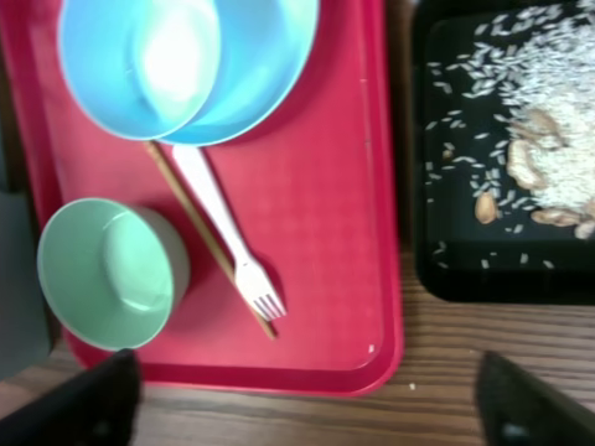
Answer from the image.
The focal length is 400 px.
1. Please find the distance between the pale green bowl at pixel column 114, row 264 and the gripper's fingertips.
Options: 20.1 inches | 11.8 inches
11.8 inches
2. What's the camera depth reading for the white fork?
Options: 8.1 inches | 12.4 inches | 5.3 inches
12.4 inches
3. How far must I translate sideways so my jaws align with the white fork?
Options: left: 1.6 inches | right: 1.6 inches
left: 1.6 inches
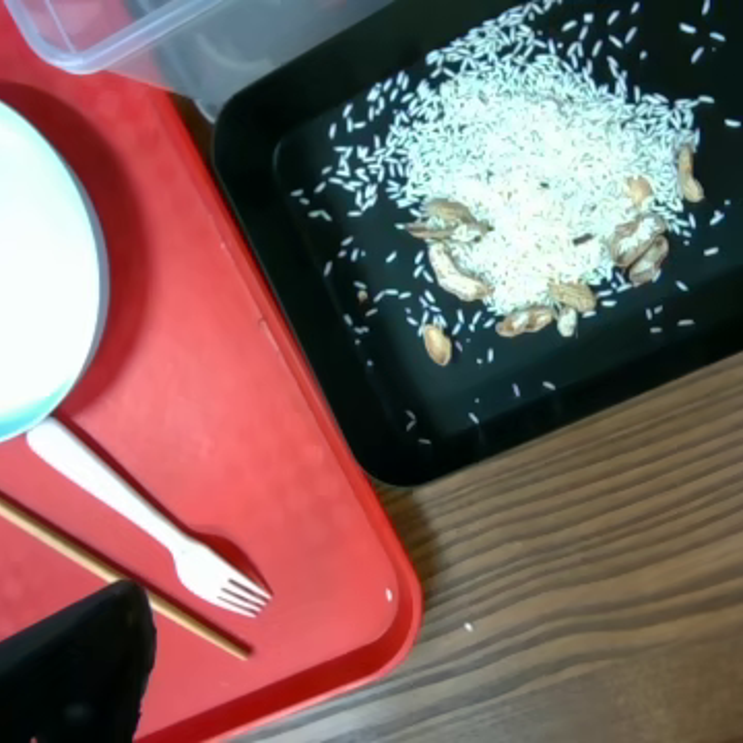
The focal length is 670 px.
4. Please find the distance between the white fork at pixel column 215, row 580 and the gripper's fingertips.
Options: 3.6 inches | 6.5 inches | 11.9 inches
11.9 inches
